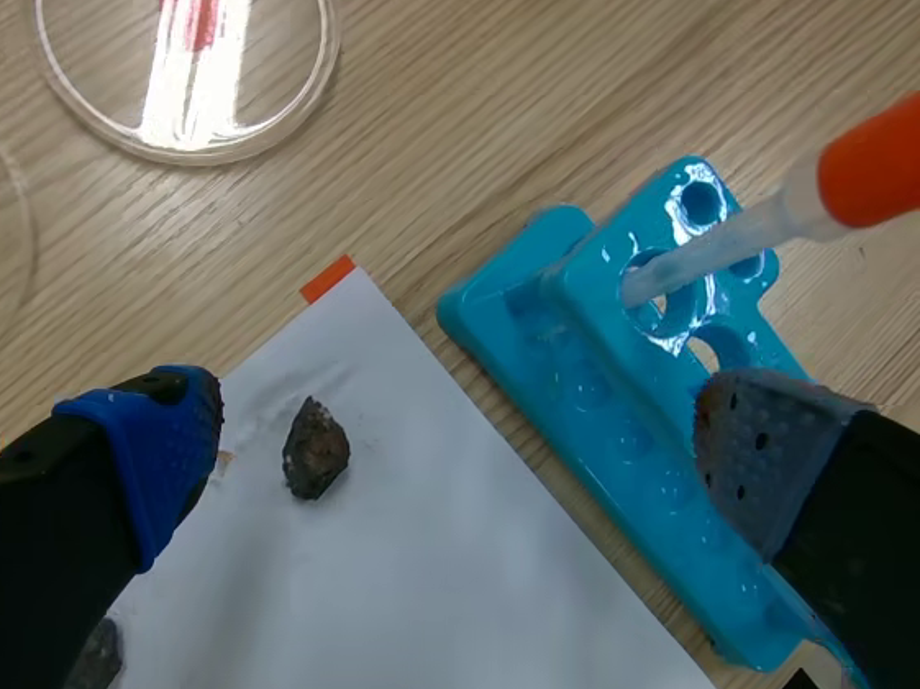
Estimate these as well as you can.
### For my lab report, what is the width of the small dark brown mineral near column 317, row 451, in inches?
0.9 inches

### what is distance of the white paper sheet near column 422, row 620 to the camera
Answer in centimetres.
20.2 centimetres

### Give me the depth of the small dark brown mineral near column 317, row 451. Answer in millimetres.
180 millimetres

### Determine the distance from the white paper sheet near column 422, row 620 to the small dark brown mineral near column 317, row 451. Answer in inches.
2.6 inches

